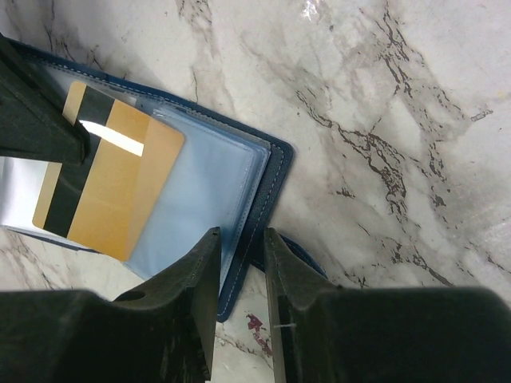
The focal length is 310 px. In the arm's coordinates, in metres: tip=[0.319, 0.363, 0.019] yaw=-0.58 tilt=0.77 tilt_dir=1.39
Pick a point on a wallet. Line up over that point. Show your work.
Wallet: at (224, 183)
Where the gripper would land: (247, 233)
Error right in the picture ≈ -0.010 m
Error up in the picture ≈ 0.024 m
Picture right, in the arm's axes = (cos(yaw), sin(yaw)) = (cos(-0.58), sin(-0.58)) = (0.836, -0.548)
Picture up, in the arm's axes = (-sin(yaw), cos(yaw)) = (0.548, 0.836)
Move = error right × picture right + error up × picture up = -0.010 × (0.836, -0.548) + 0.024 × (0.548, 0.836) = (0.005, 0.026) m
Goal = tip + move = (0.319, 0.363) + (0.005, 0.026) = (0.324, 0.389) m
Distance to move = √(0.005² + 0.026²) = 0.026 m
Lined up already (within 0.02 m)? 0.026 ≥ 0.02, so no
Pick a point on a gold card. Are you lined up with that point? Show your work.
Gold card: at (97, 203)
Where the gripper would land: (247, 233)
Error right in the picture ≈ -0.075 m
Error up in the picture ≈ 0.014 m
Picture right, in the arm's axes = (cos(yaw), sin(yaw)) = (cos(-0.58), sin(-0.58)) = (0.836, -0.548)
Picture up, in the arm's axes = (-sin(yaw), cos(yaw)) = (0.548, 0.836)
Move = error right × picture right + error up × picture up = -0.075 × (0.836, -0.548) + 0.014 × (0.548, 0.836) = (-0.055, 0.053) m
Goal = tip + move = (0.319, 0.363) + (-0.055, 0.053) = (0.264, 0.416) m
Distance to move = √((-0.055)² + 0.053²) = 0.076 m
Lined up (within 0.02 m)? 0.076 ≥ 0.02, so no
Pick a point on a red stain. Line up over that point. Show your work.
Red stain: at (254, 325)
Where the gripper would land: (247, 233)
Error right in the picture ≈ -0.001 m
Error up in the picture ≈ -0.053 m
Picture right, in the arm's axes = (cos(yaw), sin(yaw)) = (cos(-0.58), sin(-0.58)) = (0.836, -0.548)
Picture up, in the arm's axes = (-sin(yaw), cos(yaw)) = (0.548, 0.836)
Move = error right × picture right + error up × picture up = -0.001 × (0.836, -0.548) + (-0.053) × (0.548, 0.836) = (-0.030, -0.044) m
Goal = tip + move = (0.319, 0.363) + (-0.030, -0.044) = (0.289, 0.319) m
Distance to move = √((-0.030)² + (-0.044)²) = 0.053 m
Lined up already (within 0.02 m)? 0.053 ≥ 0.02, so no
